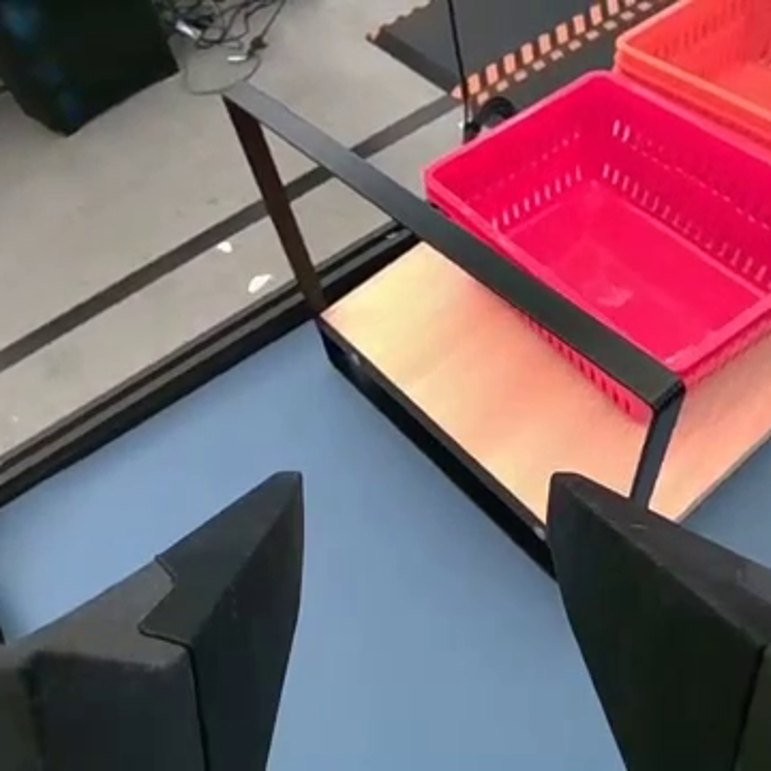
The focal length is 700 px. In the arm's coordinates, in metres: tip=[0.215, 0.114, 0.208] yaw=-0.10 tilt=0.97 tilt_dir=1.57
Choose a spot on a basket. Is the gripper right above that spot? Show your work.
Basket: pixel (669, 225)
Going straight down, the gripper lands at: (467, 737)
Error right in the picture ≈ 0.121 m
Error up in the picture ≈ 0.218 m
Picture right, in the arm's axes = (cos(yaw), sin(yaw)) = (cos(-0.10), sin(-0.10)) = (0.995, -0.100)
Picture up, in the arm's axes = (-sin(yaw), cos(yaw)) = (0.100, 0.995)
Move = error right × picture right + error up × picture up = 0.121 × (0.995, -0.100) + 0.218 × (0.100, 0.995) = (0.142, 0.205) m
Goal = tip + move = (0.215, 0.114) + (0.142, 0.205) = (0.357, 0.319) m
Length of the move = √(0.142² + 0.205²) = 0.249 m
Lined up (within 0.02 m)? 0.249 ≥ 0.02, so no
